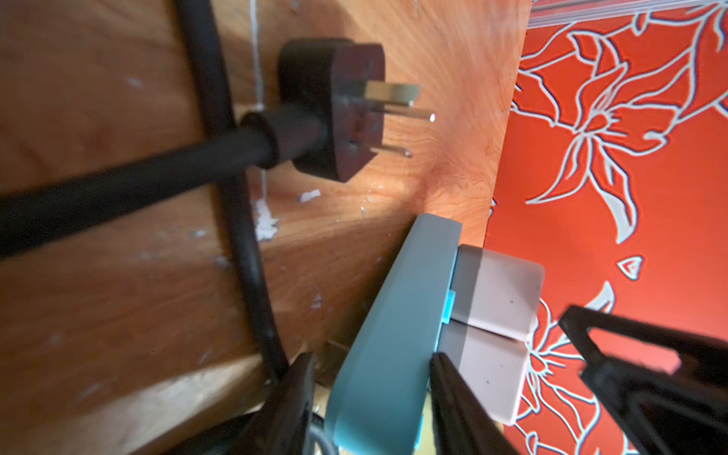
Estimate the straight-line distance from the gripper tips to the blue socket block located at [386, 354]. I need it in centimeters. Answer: 0.9 cm.
